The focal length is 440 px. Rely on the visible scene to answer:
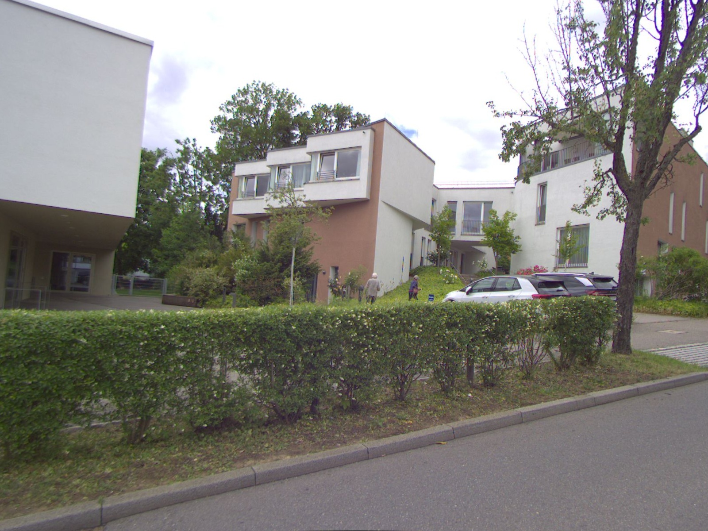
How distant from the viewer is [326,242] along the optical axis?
24894 mm

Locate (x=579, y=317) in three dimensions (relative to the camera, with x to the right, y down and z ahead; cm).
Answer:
(346, 76, 663)

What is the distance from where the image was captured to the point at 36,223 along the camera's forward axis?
16.9 meters

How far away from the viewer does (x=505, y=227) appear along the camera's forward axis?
3329cm

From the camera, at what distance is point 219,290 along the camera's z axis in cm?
2293

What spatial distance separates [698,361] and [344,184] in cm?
1778

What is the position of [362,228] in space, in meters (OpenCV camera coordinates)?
(0.42, -1.88, 22.88)

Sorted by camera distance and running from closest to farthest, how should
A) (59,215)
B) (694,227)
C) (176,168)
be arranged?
(59,215), (694,227), (176,168)

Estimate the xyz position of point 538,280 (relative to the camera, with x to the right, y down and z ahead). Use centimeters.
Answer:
(525, 40, 1233)

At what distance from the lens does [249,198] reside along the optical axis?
30.2 m

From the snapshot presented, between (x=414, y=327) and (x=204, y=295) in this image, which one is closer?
(x=414, y=327)

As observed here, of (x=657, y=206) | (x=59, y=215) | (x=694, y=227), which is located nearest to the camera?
(x=59, y=215)

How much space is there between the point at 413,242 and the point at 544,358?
80.3ft

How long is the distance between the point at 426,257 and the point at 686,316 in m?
19.6

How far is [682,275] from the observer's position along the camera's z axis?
19573 millimetres

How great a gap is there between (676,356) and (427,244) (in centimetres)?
2719

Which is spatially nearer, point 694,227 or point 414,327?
point 414,327

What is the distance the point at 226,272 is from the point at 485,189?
21.3 metres

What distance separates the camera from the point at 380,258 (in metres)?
23.1

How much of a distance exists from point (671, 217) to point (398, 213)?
59.9 feet

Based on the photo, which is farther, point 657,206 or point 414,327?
point 657,206

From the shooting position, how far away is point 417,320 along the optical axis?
5.11 metres

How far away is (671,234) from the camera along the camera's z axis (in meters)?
28.1
